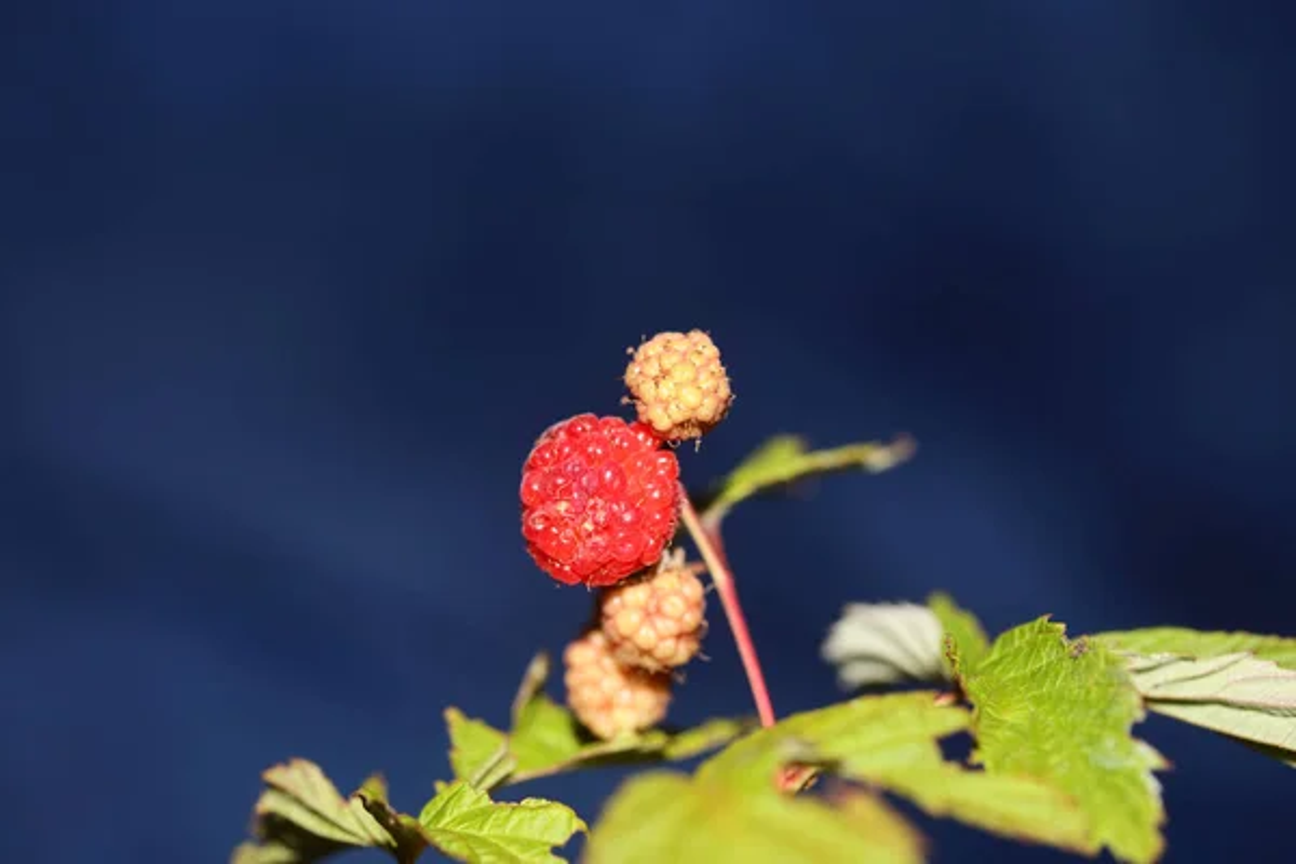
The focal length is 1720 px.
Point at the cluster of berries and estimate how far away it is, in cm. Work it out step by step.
Location: (625, 530)
Edge pixels: (608, 737), (655, 335)
Apparent span = √((655 − 608)² + (737 − 335)²) = 405 px
True span ≈ 3.4 cm
Distance from the camera = focal length × true span ÷ apparent span = 1720 × 3.4 ÷ 405 = 14.4 cm
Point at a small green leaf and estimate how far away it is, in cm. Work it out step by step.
Location: (798, 467)
Edge pixels: (709, 500), (912, 439)
Apparent span = √((912 − 709)² + (500 − 439)²) = 212 px
True span ≈ 2.2 cm
Distance from the camera = focal length × true span ÷ apparent span = 1720 × 2.2 ÷ 212 = 17.8 cm
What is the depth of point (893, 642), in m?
0.165
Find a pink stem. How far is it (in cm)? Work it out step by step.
Location: (729, 603)
Edge pixels: (681, 487), (772, 724)
Apparent span = √((772 − 681)² + (724 − 487)²) = 254 px
True span ≈ 2.2 cm
Distance from the camera = focal length × true span ÷ apparent span = 1720 × 2.2 ÷ 254 = 14.9 cm
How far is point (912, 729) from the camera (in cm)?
12.0
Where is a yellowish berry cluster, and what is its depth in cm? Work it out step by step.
Location: (612, 690)
Edge pixels: (564, 653), (655, 724)
Apparent span = √((655 − 564)² + (724 − 653)²) = 115 px
True span ≈ 1.1 cm
Distance from the camera = focal length × true span ÷ apparent span = 1720 × 1.1 ÷ 115 = 16.5 cm
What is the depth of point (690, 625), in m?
0.147
